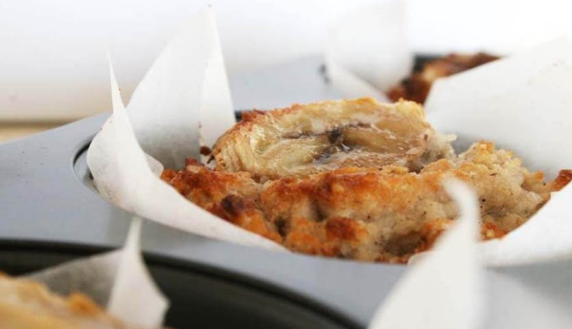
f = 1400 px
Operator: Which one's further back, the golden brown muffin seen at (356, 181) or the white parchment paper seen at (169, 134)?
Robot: the white parchment paper
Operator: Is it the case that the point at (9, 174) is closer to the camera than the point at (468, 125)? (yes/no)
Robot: yes
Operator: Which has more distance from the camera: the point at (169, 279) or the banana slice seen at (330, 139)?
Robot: the banana slice seen at (330, 139)
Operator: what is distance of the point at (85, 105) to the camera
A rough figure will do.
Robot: about 325 millimetres
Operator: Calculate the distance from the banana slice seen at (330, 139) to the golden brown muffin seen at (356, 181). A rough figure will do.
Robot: about 29 millimetres
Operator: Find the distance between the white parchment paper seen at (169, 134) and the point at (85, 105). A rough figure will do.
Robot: about 82 millimetres
